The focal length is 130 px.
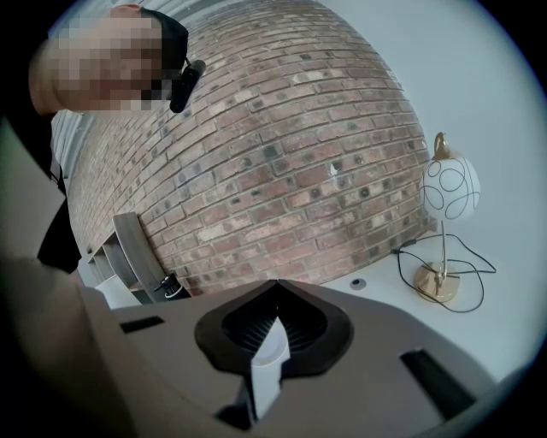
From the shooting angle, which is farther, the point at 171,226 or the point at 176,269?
the point at 176,269

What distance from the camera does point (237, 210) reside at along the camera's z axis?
42.6 cm

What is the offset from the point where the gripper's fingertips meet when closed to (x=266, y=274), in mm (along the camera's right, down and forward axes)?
(-32, 162, 363)

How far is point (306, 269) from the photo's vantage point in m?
0.460

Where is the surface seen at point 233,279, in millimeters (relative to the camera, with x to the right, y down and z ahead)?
(-173, 250, 483)

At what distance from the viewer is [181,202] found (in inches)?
16.88

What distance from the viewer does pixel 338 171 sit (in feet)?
1.271

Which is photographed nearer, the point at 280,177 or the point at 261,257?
the point at 280,177

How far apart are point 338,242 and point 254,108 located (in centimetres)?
54.7

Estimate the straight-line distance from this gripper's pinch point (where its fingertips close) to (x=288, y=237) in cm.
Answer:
33.5

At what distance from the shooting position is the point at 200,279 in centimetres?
49.4

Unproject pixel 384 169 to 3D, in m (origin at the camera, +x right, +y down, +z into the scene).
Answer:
(0.390, -0.173, 0.375)

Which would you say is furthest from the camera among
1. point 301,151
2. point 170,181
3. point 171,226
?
point 171,226

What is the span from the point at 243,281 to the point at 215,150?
49.8 centimetres

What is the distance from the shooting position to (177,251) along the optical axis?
1.552 feet

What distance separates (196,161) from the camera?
39.7cm

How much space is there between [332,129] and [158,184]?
0.689m

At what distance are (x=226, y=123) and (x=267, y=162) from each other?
0.203 m

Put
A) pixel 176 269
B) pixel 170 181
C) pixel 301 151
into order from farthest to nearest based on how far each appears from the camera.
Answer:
pixel 176 269 → pixel 170 181 → pixel 301 151

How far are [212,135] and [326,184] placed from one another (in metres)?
0.423

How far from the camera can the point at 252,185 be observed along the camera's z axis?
407mm

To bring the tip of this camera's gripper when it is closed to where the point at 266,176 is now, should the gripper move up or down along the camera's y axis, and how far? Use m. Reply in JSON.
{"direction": "up", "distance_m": 0.183}

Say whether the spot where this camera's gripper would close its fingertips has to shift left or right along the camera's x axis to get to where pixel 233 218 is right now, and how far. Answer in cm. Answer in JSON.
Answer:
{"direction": "left", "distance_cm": 14.0}

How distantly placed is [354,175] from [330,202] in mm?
124

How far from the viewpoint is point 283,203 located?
0.415m

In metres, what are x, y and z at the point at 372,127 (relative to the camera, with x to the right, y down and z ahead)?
(0.343, -0.322, 0.347)

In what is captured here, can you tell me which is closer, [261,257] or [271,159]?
[271,159]
